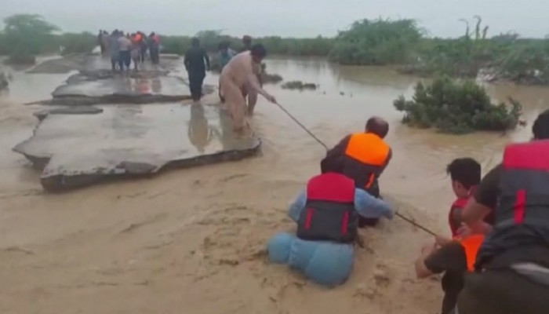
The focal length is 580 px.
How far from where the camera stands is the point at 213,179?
264 inches

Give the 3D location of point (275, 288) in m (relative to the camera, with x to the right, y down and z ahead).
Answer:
(0.01, 0.88, 3.90)

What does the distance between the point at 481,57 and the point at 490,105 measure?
15.9 meters

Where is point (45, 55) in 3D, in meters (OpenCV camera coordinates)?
(-16.12, -7.14, 41.03)

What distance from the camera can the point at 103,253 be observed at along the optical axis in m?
4.60

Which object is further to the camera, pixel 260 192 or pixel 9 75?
pixel 9 75

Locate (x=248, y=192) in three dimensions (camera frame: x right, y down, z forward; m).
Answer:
(-0.28, 0.39, 6.32)

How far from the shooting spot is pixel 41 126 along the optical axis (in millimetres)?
8938

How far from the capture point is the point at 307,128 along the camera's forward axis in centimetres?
1075

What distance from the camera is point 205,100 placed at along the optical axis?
45.3 feet

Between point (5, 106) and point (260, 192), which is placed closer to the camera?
point (260, 192)

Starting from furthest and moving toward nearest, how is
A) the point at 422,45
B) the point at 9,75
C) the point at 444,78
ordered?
1. the point at 422,45
2. the point at 9,75
3. the point at 444,78

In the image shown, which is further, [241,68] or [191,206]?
[241,68]

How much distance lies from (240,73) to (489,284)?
7096 millimetres

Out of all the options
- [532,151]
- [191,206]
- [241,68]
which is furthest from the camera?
[241,68]

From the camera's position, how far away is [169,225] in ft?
17.0

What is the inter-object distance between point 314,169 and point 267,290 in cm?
376

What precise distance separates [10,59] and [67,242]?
107 feet

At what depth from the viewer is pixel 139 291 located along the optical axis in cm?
392

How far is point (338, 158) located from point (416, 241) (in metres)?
1.17

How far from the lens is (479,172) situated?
3.53 m

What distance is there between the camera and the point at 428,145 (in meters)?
9.53

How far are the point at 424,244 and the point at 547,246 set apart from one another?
2.48 meters
